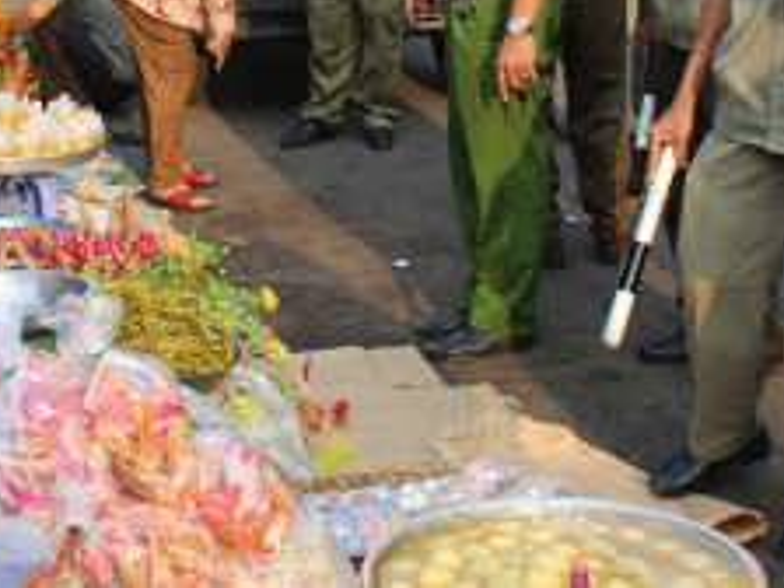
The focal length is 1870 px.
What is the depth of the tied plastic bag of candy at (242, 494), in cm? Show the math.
Edge pixels: (242, 441), (242, 553)
Actual size ≈ 22.1 cm
Apparent size = 553 - 441 = 112 px
Distance from the camera = focal length × actual size / apparent size = 1870 × 22.1 / 112 = 369.0 cm
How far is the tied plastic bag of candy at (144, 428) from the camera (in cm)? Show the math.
Edge pixels: (114, 351), (166, 503)
Actual size ≈ 32.3 cm
Apparent size = √((166 - 114)² + (503 - 351)²) = 161 px
Distance from the camera = focal length × actual size / apparent size = 1870 × 32.3 / 161 = 375.2 cm
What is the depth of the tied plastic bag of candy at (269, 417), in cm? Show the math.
Edge pixels: (229, 378), (315, 476)
Actual size ≈ 34.2 cm
Apparent size = √((315 - 229)² + (476 - 378)²) = 130 px
Distance from the camera = focal length × actual size / apparent size = 1870 × 34.2 / 130 = 492.0 cm
